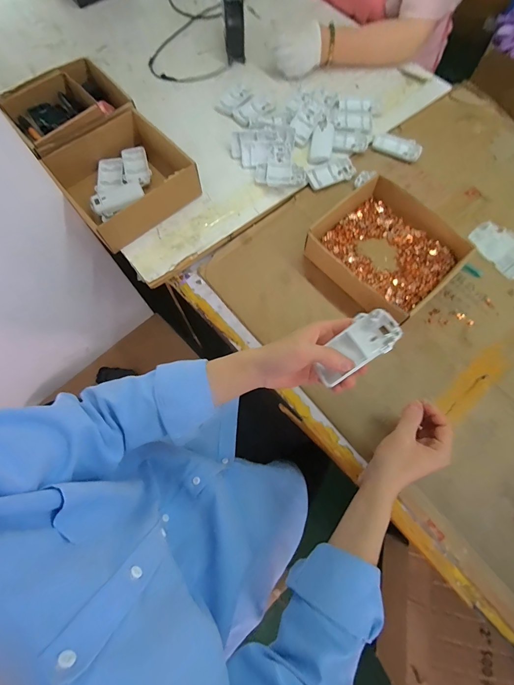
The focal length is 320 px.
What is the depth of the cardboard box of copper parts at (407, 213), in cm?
53.9
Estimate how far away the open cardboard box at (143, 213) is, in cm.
58.8
